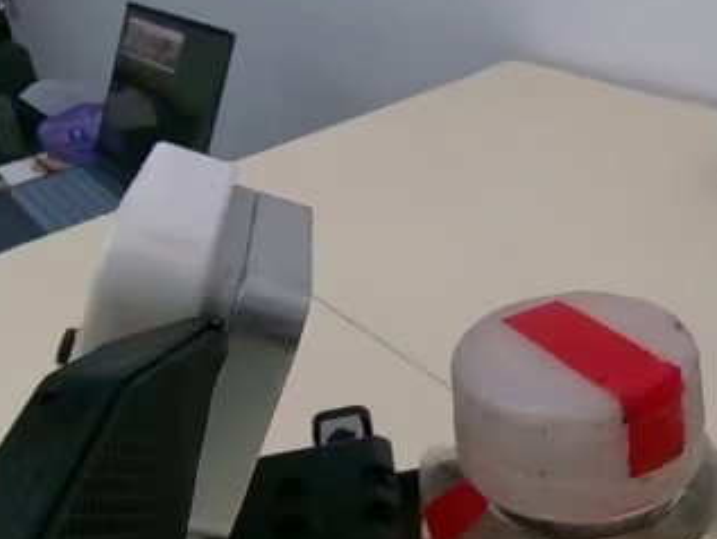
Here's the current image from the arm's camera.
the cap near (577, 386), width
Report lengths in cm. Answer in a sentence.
The span of the cap near (577, 386) from edge to edge is 3.4 cm.
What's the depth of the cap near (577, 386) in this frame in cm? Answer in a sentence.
The camera's distance to the cap near (577, 386) comes out to 11.7 cm.
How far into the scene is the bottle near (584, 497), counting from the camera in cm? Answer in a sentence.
The distance from the camera to the bottle near (584, 497) is 11.8 cm.
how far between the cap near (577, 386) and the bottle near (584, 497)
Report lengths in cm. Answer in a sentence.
distance from the cap near (577, 386) to the bottle near (584, 497) is roughly 1.5 cm
